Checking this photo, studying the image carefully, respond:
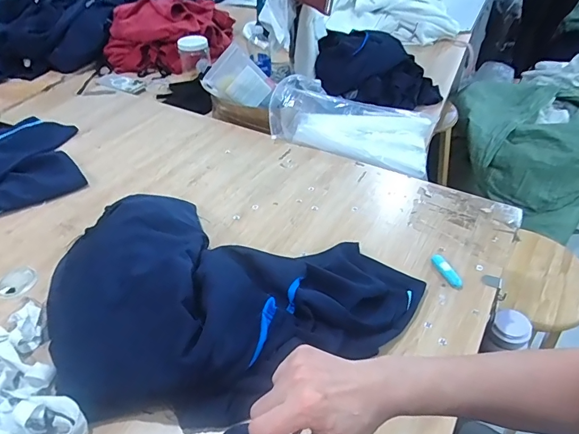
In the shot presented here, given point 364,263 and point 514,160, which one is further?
point 514,160

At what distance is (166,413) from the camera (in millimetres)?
520

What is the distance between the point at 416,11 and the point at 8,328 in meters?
1.436

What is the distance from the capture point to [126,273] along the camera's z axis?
0.533 meters

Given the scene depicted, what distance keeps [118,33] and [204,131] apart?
2.052 feet

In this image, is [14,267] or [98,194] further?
[98,194]

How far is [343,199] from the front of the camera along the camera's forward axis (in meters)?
0.823

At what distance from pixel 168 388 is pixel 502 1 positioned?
2.481 m

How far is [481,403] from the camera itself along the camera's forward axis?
0.333 meters

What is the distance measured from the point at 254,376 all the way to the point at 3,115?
3.759 feet

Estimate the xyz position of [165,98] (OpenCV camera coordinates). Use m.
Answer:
(-0.374, -0.358, 1.250)

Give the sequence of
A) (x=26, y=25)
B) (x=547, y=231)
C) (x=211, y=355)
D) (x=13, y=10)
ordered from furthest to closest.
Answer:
1. (x=547, y=231)
2. (x=13, y=10)
3. (x=26, y=25)
4. (x=211, y=355)

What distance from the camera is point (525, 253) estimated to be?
921 millimetres

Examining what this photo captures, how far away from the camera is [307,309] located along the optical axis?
0.567 meters

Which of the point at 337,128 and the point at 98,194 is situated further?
the point at 337,128

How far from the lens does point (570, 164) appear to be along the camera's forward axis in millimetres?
1390

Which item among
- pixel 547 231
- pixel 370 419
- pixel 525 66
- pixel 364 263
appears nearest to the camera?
pixel 370 419

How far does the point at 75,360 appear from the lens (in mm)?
523

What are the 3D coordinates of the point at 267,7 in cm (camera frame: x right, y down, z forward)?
(-5.6, -54.0, 107.2)

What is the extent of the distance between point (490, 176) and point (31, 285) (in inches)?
56.49

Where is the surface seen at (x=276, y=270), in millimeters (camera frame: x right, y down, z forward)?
(-20, 82, 627)

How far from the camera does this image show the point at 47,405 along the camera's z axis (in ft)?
1.658

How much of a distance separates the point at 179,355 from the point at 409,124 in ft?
2.505
